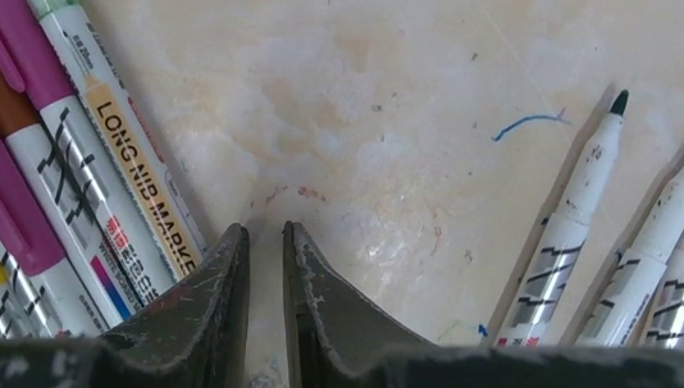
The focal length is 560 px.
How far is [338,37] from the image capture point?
14.3cm

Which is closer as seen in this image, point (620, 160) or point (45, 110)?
point (45, 110)

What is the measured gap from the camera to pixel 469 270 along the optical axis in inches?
6.27

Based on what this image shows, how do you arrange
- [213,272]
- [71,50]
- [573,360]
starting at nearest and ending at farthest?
[573,360]
[213,272]
[71,50]

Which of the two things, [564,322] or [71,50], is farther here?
[564,322]

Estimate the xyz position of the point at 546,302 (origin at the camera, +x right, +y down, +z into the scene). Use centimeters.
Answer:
(5.3, 2.8, 15.4)

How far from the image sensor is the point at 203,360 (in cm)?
6.5

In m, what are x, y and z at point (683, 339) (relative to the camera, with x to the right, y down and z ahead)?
(0.090, 0.039, 0.160)

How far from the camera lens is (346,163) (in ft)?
0.491

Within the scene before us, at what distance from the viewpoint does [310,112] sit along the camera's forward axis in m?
0.146

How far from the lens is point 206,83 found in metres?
0.142

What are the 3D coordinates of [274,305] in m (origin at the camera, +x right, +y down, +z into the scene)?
(-0.019, 0.031, 0.155)

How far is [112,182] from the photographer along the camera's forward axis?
0.137m

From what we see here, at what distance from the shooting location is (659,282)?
16.0cm

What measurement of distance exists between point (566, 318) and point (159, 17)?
138mm

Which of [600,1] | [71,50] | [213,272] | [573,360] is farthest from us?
[600,1]

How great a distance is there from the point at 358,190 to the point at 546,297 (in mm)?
57

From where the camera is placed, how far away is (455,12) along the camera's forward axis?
145 mm

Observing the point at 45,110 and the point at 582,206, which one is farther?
the point at 582,206

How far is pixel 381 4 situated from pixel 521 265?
0.081m

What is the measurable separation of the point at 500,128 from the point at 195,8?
0.284ft

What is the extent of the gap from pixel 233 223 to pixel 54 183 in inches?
1.86

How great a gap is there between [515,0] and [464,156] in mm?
43
